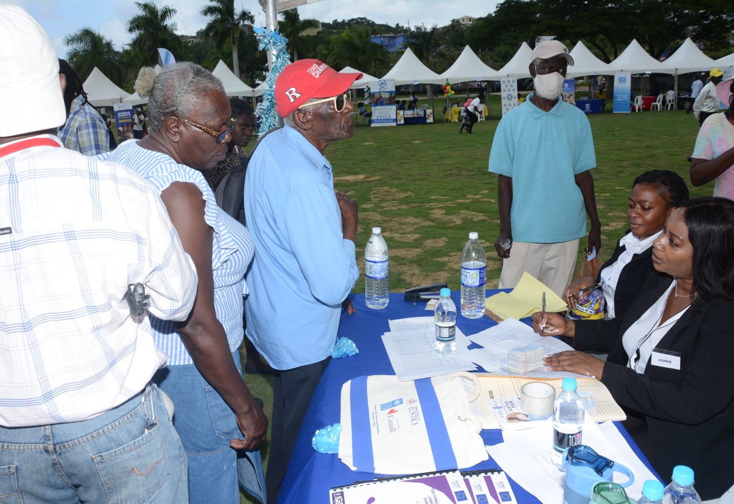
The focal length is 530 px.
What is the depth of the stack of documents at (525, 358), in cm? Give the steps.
Opposite edges: (507, 356), (543, 356)
Actual size ≈ 14.2 cm
Size in the image = 543 - 507 = 36 px
Distance from the camera = focal length × actual size / size in the image = 530 × 14.2 / 36 = 209.1 cm
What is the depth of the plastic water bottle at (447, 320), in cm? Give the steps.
Opposite edges: (445, 287), (445, 353)
Actual size ≈ 28.6 cm
Size in the image = 353 - 287 = 66 px
Distance from the camera = focal length × actual size / size in the image = 530 × 28.6 / 66 = 229.7 cm
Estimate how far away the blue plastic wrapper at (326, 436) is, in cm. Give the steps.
Opposite edges: (328, 425), (328, 453)
Actual size ≈ 9.0 cm
Size in the image = 453 - 425 = 28 px
Distance from the camera = focal length × actual size / size in the image = 530 × 9.0 / 28 = 170.4 cm
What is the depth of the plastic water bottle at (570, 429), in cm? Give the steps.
Opposite edges: (565, 378), (563, 471)
Actual size ≈ 28.4 cm
Size in the image = √((565 - 563)² + (471 - 378)²) = 93 px
Distance from the camera = focal length × actual size / size in the image = 530 × 28.4 / 93 = 161.8 cm
